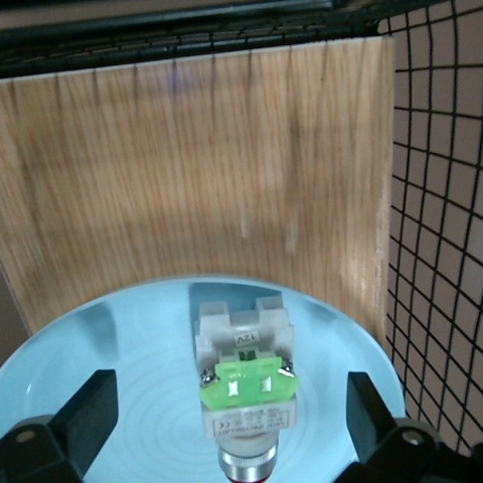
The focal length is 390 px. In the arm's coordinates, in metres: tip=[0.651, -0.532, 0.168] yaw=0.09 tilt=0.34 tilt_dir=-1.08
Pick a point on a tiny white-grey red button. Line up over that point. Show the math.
Tiny white-grey red button: at (243, 400)
Where the gripper would land: (232, 393)
Gap right in the image ≈ 0.003 m
Gap up in the image ≈ 0.011 m
Image right, in the arm's axes = (cos(yaw), sin(yaw)) = (cos(0.09), sin(0.09)) = (0.996, 0.090)
Image up, in the arm's axes = (-sin(yaw), cos(yaw)) = (-0.090, 0.996)
Move = gap right × image right + gap up × image up = 0.003 × (0.996, 0.090) + 0.011 × (-0.090, 0.996) = (0.002, 0.011) m
New position = tip + move = (0.651, -0.532) + (0.002, 0.011) = (0.653, -0.521) m
Distance to move = √(0.002² + 0.011²) = 0.011 m
Lined up before the move (within 0.02 m)? 0.011 < 0.02, so yes
